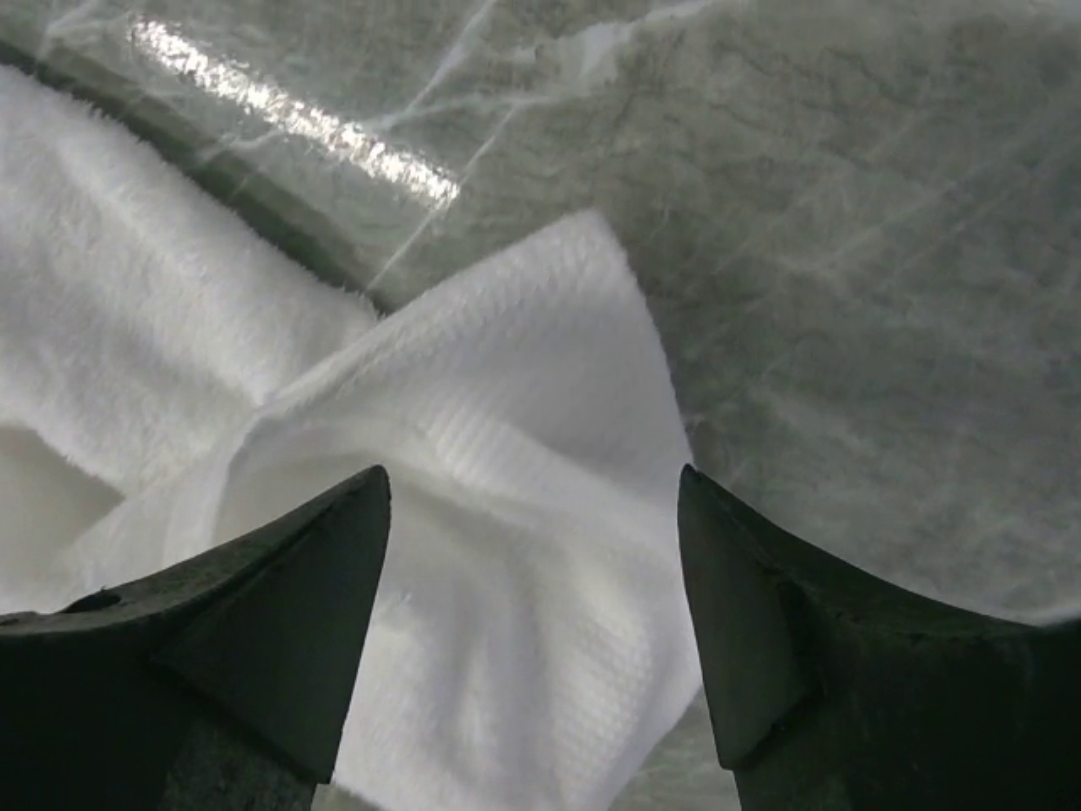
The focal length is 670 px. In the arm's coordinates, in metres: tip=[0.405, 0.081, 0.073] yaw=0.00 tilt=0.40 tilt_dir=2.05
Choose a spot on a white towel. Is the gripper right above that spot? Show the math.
White towel: pixel (211, 384)
Going straight down, the gripper lands at: (554, 423)
Gap right in the image ≈ -0.108 m
Gap up in the image ≈ -0.004 m
Image right, in the arm's axes = (cos(yaw), sin(yaw)) = (cos(0.00), sin(0.00)) = (1.000, 0.000)
Image up, in the arm's axes = (-sin(yaw), cos(yaw)) = (0.000, 1.000)
Move = gap right * image right + gap up * image up = -0.108 * (1.000, 0.000) + (-0.004) * (0.000, 1.000) = (-0.108, -0.004) m
Goal = tip + move = (0.405, 0.081) + (-0.108, -0.004) = (0.297, 0.077) m
Length of the move = sqrt((-0.108)^2 + (-0.004)^2) = 0.108 m
Lined up (within 0.02 m)? 0.108 >= 0.02, so no
